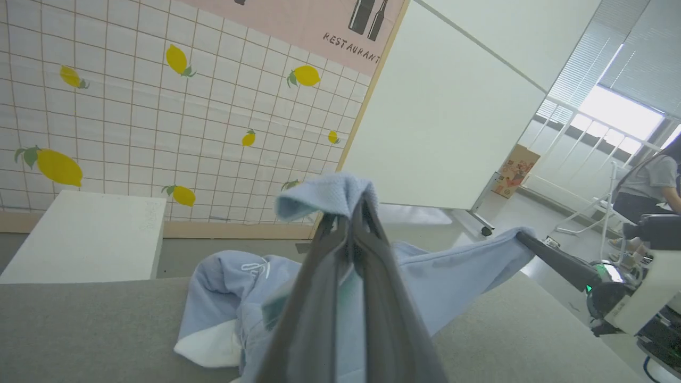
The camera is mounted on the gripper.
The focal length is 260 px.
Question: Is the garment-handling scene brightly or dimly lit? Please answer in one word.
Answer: Brightly

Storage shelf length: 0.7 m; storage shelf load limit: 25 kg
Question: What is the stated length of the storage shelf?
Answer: 0.7 m

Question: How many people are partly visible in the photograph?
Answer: One person

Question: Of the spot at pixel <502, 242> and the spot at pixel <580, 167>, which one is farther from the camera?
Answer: The spot at pixel <580, 167> is farther.

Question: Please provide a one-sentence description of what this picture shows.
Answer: Robotic grippers are holding up parts of a light blue garment over a grey surface, with a lemon-patterned grid backdrop and a white board behind it.

